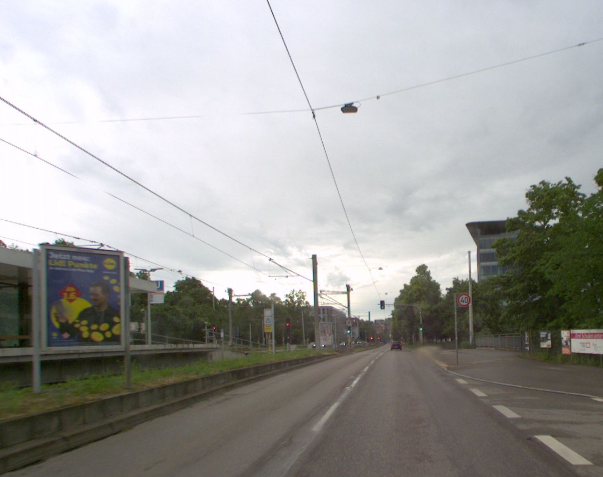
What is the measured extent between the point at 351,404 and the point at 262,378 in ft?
22.1

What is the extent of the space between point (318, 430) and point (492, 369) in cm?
1219

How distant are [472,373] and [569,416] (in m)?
8.52

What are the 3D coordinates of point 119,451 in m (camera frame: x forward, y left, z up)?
(6.36, 2.46, -2.89)

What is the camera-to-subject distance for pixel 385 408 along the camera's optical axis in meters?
8.72

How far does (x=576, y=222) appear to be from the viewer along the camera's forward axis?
17.3m

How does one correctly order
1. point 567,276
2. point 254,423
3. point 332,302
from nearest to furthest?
point 254,423 < point 567,276 < point 332,302

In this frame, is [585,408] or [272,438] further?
[585,408]

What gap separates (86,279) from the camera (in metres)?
9.38

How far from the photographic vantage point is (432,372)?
1681 cm

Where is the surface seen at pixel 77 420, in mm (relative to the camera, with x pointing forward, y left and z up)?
(7424, 3414, -2821)

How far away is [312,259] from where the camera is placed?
33842 mm

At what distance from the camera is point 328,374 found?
1722 centimetres

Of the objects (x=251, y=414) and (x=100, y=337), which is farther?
(x=100, y=337)

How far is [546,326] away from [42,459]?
22.8 m

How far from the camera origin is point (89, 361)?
1714cm

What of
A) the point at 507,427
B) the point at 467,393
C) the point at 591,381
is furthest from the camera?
the point at 591,381

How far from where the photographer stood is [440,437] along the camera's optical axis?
600cm

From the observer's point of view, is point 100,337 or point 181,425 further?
point 100,337

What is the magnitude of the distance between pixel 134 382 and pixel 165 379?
3.45ft

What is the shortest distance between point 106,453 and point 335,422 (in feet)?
10.9

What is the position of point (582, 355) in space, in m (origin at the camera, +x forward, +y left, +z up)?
(17.00, -11.95, -4.69)

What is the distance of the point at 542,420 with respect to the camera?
6792 mm
